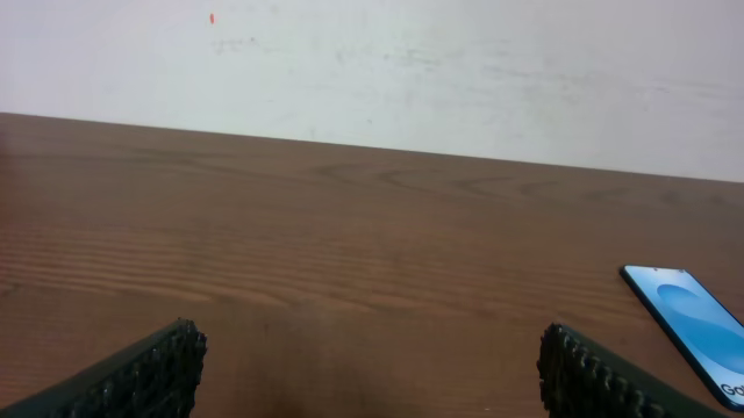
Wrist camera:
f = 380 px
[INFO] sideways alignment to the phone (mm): right 293
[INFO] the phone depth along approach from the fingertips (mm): 182
